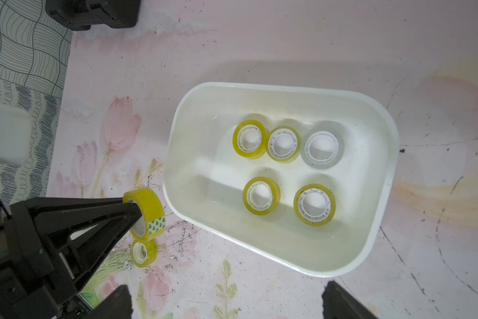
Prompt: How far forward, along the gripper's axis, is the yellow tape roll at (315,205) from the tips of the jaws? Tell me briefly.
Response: 5.9 inches ahead.

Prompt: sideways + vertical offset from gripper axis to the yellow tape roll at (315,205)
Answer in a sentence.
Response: It's 4.3 inches to the right and 2.1 inches down in the gripper's frame.

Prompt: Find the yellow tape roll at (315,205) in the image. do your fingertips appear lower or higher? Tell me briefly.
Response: In the image, the fingertips appear lower than the yellow tape roll at (315,205).

